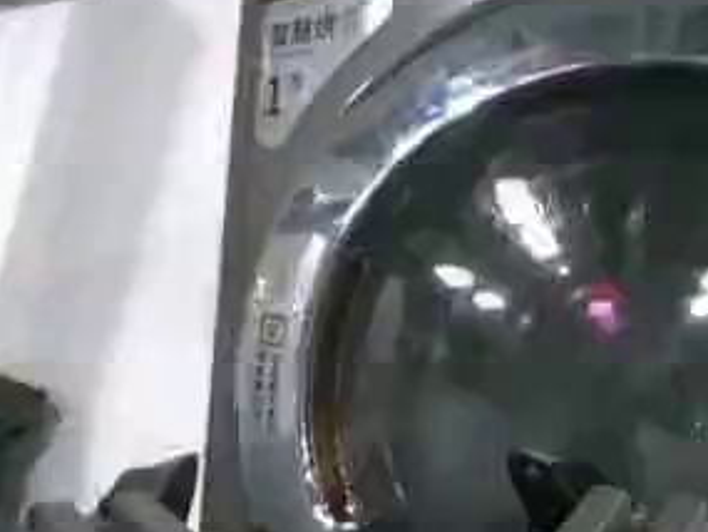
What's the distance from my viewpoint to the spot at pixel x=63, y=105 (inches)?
About 74.6 inches from the camera.

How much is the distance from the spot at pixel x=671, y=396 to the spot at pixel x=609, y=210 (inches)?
It's about 5.1 inches.

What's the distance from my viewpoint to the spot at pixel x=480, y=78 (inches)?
The camera is 22.2 inches from the spot at pixel x=480, y=78.

